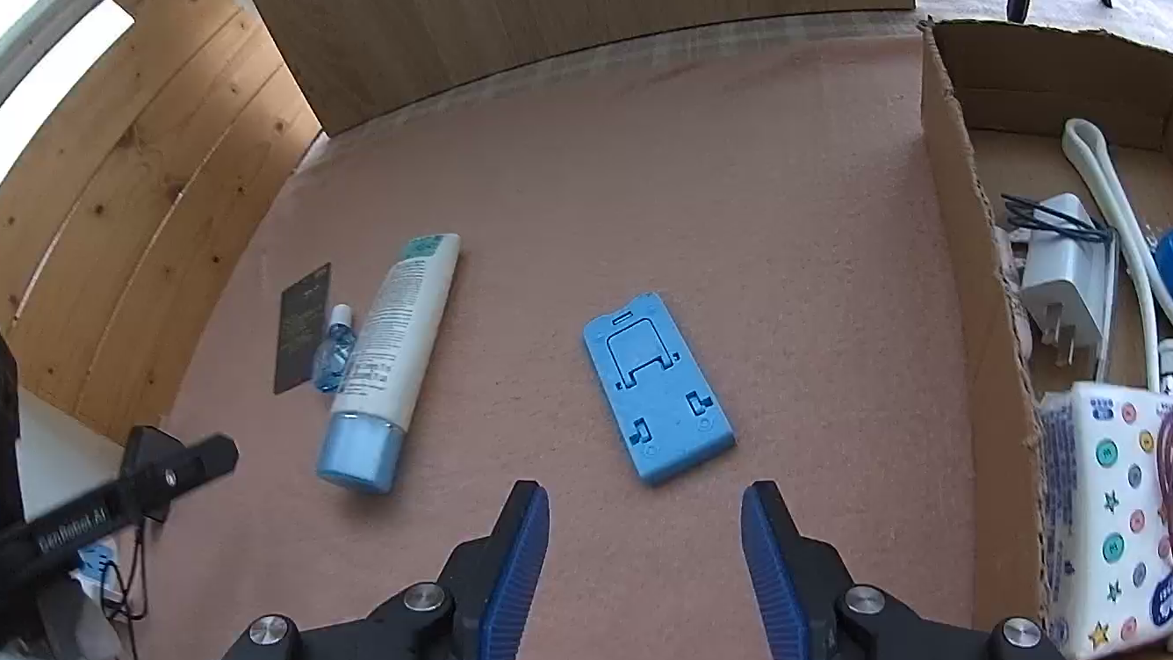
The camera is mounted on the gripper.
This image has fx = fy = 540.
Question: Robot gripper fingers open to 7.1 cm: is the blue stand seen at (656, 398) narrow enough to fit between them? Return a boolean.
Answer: True

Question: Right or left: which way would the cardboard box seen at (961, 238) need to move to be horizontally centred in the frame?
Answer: Left

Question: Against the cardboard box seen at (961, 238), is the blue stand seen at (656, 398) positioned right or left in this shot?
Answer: Left

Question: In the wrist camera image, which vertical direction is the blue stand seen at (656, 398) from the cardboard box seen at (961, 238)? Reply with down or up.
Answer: Down

